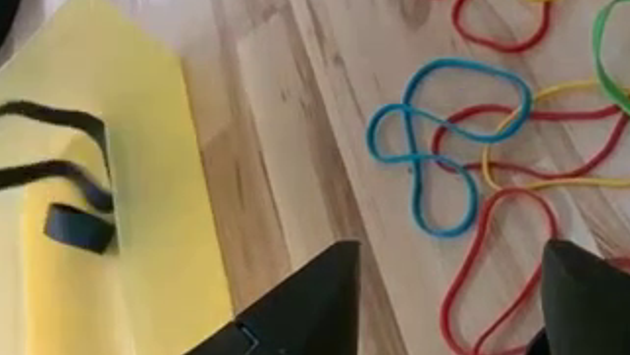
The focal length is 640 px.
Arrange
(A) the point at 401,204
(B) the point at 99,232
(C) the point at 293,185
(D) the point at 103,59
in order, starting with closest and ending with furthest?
(A) the point at 401,204 < (C) the point at 293,185 < (D) the point at 103,59 < (B) the point at 99,232

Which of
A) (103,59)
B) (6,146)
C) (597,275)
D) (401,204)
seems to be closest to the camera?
(597,275)

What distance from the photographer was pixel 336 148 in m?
0.298

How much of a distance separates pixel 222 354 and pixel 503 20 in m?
0.225

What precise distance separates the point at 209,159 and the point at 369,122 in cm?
11.0

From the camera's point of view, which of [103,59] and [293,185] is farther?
[103,59]

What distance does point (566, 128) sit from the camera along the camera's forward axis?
226 millimetres

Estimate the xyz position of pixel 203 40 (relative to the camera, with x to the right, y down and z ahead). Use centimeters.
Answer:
(-6.6, -8.3, 39.5)

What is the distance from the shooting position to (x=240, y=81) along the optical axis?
1.183 ft

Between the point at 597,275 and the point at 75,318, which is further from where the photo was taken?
the point at 75,318

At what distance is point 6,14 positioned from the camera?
578mm

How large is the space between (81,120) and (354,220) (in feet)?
0.727

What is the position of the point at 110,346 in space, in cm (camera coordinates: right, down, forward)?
(-10.6, 9.0, 35.7)

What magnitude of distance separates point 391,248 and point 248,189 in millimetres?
97

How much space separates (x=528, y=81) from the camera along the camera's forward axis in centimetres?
24.1

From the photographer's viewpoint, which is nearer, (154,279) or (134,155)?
(154,279)

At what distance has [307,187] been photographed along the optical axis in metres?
0.302

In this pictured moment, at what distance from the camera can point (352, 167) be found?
0.943 ft

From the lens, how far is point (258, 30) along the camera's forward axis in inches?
14.30

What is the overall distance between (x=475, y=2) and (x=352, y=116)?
7.6cm

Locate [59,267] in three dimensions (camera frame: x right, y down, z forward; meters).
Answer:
(-0.153, 0.055, 0.411)

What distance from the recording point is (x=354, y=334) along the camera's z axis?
0.096 meters

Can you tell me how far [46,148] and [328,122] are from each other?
23.1 cm
